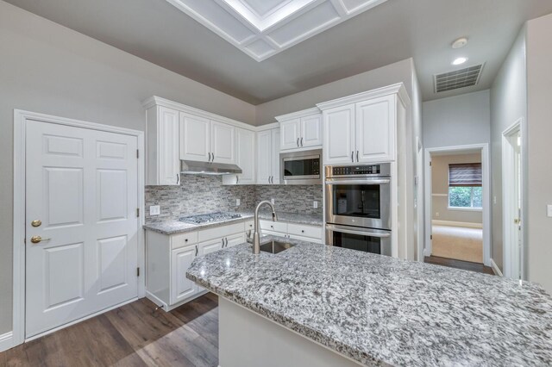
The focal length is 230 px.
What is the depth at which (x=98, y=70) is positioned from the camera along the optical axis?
2592mm

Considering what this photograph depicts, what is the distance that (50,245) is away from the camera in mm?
2270

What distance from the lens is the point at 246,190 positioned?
4.41 meters

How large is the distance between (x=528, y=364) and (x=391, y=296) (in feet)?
1.42

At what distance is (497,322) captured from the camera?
0.84 m

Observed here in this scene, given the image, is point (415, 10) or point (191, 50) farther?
point (191, 50)

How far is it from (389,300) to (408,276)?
0.33 meters

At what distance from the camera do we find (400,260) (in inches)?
60.2

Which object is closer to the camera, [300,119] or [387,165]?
[387,165]

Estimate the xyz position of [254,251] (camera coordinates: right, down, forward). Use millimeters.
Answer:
(-158, 487, 1655)

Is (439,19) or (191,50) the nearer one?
(439,19)

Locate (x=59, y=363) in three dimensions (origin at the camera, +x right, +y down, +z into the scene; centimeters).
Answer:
(-176, 147, 188)

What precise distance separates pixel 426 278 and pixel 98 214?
3110mm

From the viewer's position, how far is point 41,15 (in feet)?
7.22

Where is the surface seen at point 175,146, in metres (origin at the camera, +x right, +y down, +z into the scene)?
(-1.28, -0.48, 2.94)

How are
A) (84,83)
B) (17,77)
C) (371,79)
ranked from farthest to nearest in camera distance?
(371,79) > (84,83) > (17,77)

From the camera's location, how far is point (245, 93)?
13.2 ft

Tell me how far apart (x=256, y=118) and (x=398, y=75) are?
2629 mm

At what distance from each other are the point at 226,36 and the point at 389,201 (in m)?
2.44

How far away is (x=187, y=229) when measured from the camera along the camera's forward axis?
268 cm

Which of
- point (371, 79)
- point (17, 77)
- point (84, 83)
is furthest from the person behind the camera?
point (371, 79)

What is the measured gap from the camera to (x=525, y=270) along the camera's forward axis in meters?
2.36

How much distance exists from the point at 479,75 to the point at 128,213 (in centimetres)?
532
